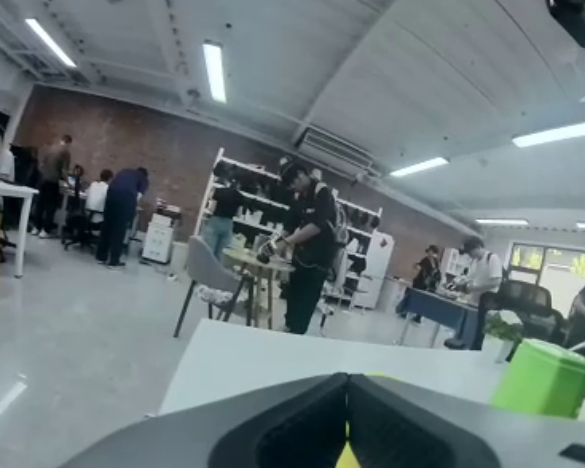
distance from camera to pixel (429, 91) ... 2.17 m
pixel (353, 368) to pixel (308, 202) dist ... 1.67 m
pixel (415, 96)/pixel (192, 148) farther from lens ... pixel (192, 148)
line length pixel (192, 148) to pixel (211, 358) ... 4.65 m
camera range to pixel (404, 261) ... 4.41 m
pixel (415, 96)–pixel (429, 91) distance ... 0.20 m
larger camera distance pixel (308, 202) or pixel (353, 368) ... pixel (308, 202)
